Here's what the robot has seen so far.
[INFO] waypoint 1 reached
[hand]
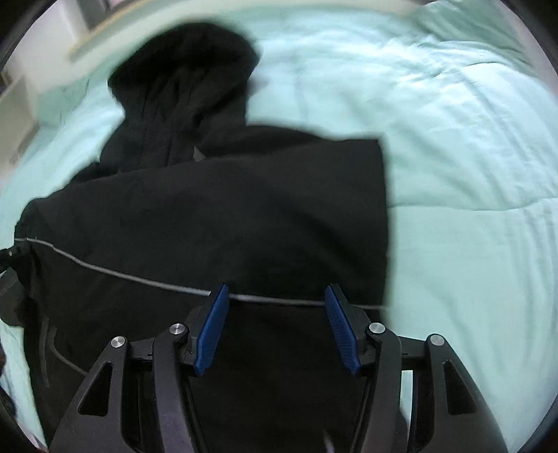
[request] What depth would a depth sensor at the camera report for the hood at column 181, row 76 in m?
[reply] around 0.243 meters
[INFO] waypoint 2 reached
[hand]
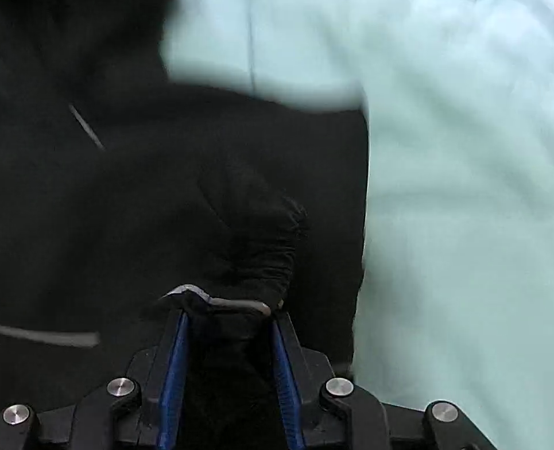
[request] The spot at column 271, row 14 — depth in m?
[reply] around 0.260 meters
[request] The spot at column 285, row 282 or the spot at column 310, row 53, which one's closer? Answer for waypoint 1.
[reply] the spot at column 285, row 282
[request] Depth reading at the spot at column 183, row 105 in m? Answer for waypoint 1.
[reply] around 0.223 meters
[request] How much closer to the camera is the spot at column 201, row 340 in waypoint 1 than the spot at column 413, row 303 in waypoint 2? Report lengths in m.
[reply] 0.095 meters
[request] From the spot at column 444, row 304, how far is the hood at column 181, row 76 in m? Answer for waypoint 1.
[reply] around 0.431 meters
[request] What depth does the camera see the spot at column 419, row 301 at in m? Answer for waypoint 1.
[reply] around 0.138 meters
